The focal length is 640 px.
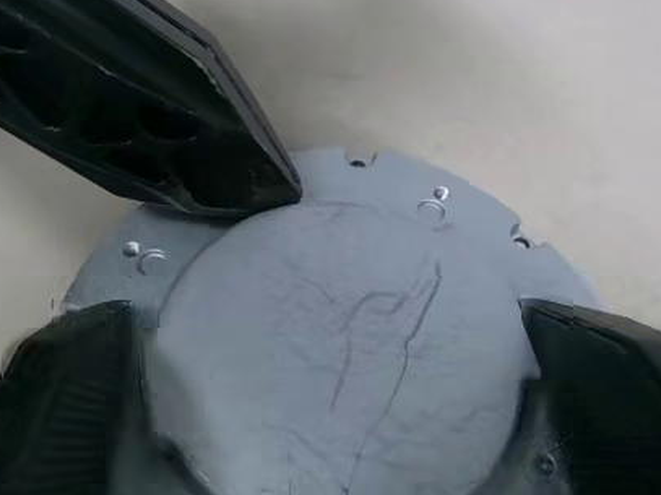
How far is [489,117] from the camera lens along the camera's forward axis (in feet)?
0.567

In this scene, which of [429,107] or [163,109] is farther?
[429,107]

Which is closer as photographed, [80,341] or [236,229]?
[80,341]

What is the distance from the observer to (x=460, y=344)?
0.097m

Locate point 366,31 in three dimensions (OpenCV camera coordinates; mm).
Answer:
(10, -61, 184)

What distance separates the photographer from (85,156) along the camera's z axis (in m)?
0.095

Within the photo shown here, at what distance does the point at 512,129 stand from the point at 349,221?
83mm

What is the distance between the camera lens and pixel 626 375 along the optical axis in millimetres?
77

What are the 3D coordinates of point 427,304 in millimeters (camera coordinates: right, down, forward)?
(14, 9, 100)

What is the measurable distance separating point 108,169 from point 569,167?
11.7cm

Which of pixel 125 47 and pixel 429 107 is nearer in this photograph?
pixel 125 47

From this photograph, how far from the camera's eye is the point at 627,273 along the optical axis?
0.154 m

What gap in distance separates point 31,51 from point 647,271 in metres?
0.137

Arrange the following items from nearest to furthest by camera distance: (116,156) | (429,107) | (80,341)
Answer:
(80,341) < (116,156) < (429,107)

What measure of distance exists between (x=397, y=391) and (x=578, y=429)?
0.077 feet

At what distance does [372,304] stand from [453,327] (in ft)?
0.040

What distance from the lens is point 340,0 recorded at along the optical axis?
18.9cm

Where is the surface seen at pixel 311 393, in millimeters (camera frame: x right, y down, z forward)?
(-3, 21, 91)

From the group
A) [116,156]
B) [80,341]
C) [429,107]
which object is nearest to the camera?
[80,341]

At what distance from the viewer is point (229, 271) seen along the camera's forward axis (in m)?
0.099

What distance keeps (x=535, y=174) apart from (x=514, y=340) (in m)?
0.078

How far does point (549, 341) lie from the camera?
0.095 metres

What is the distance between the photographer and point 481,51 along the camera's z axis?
184mm
